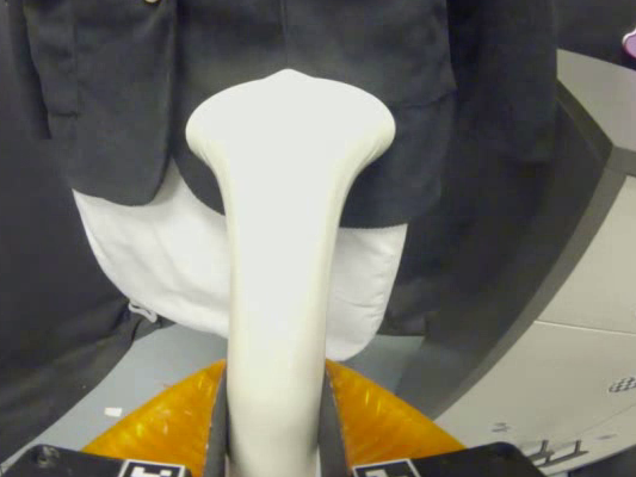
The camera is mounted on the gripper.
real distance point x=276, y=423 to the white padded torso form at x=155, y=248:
289 millimeters
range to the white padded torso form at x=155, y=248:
352 millimeters
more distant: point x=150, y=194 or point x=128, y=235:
point x=128, y=235
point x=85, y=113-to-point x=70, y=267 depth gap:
763 millimeters
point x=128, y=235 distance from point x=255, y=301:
284 millimeters
